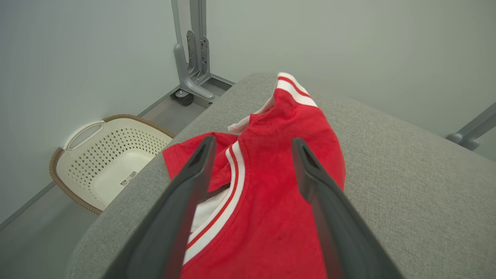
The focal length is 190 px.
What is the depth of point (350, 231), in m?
0.062
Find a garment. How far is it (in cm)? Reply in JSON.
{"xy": [267, 170], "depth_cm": 17.0}
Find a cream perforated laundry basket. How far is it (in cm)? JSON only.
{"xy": [104, 162], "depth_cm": 53.4}
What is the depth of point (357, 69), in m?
0.537
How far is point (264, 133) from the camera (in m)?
0.151
